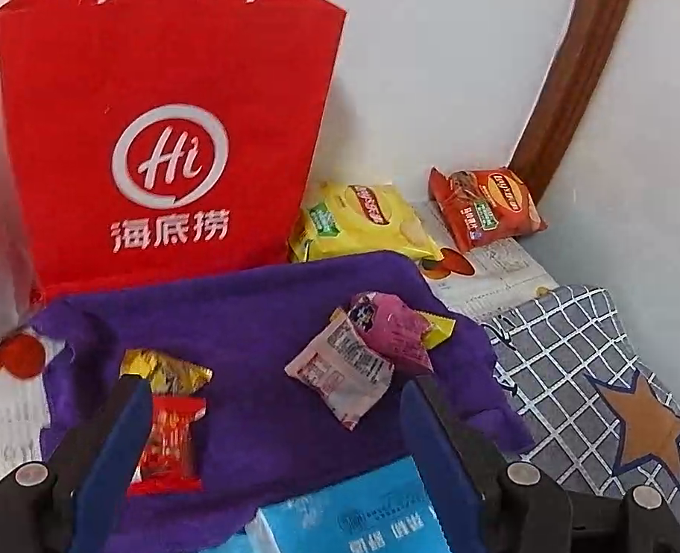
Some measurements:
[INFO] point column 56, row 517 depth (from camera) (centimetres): 5.9
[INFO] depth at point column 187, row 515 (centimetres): 24.3
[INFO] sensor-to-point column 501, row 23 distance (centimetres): 49.2
